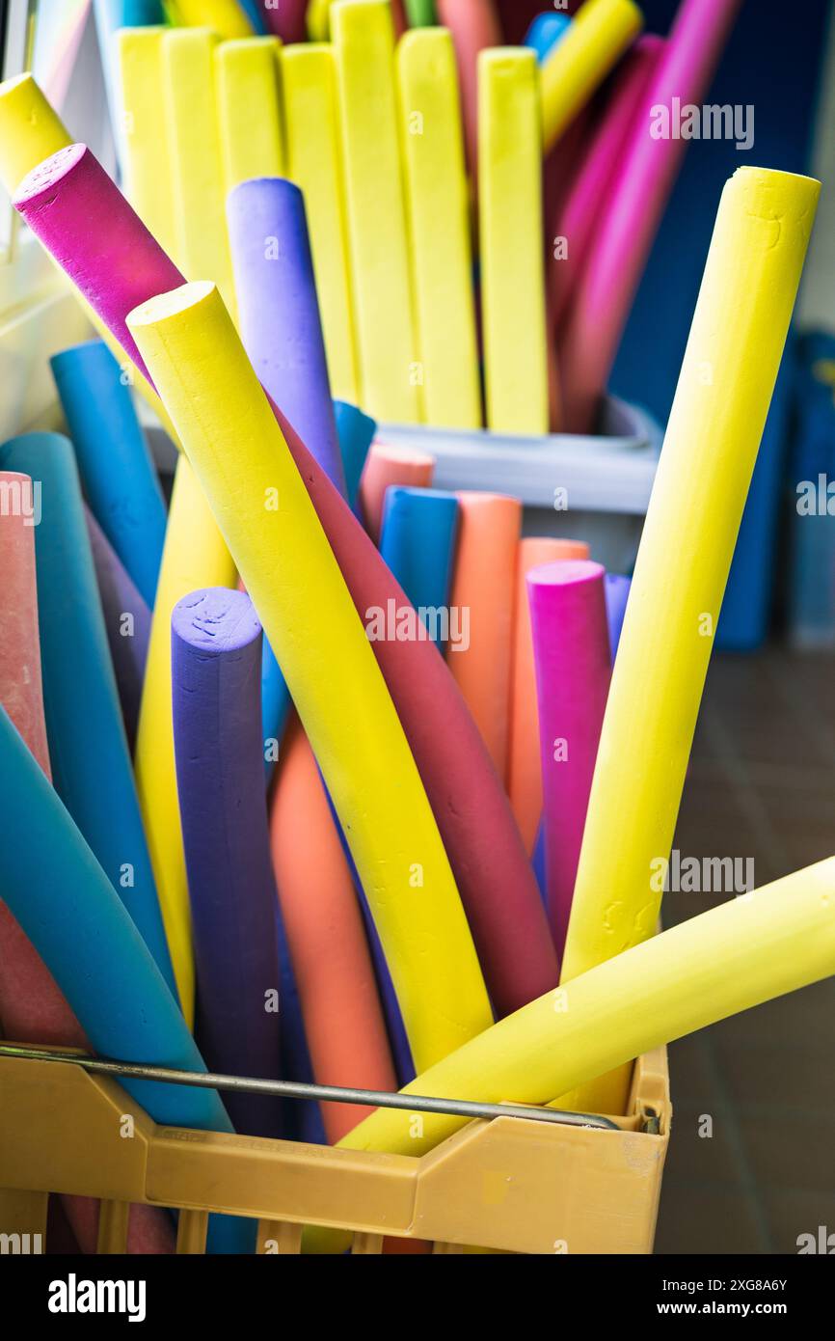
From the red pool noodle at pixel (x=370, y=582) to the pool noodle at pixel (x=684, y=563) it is 0.8 feet.
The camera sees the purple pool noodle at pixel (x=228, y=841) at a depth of 4.8 feet.
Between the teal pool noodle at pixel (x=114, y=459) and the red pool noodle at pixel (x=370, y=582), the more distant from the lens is the teal pool noodle.
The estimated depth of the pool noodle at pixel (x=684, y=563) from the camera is 4.5 feet.
